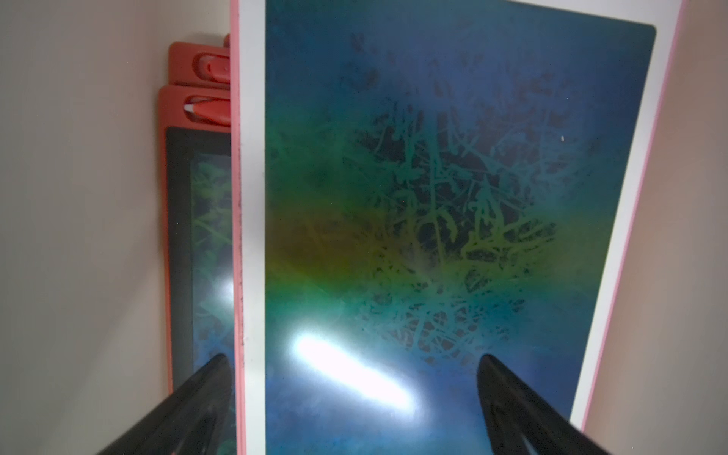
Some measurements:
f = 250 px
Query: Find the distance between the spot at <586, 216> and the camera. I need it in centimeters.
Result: 13.0
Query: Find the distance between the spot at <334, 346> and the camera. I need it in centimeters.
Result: 12.9
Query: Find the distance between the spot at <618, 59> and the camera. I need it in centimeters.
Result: 11.7
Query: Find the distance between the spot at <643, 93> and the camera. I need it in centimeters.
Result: 12.1
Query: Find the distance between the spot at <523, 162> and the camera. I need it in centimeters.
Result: 12.1
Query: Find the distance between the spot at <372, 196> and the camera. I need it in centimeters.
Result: 11.7
